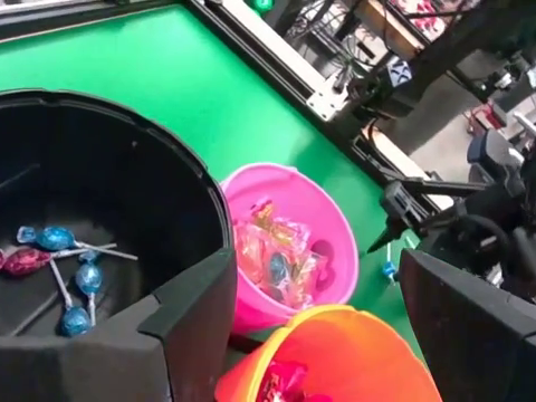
Q: If the gripper closed right now aiming at the blue lollipop at (56, 239), on which side of the blue lollipop at (56, 239), from the camera's view, would the gripper close, left or right?
A: right
Q: Splitting the image down the middle, would the left piece hold more or less of the black bucket at (50, 158) than the right piece?
A: more
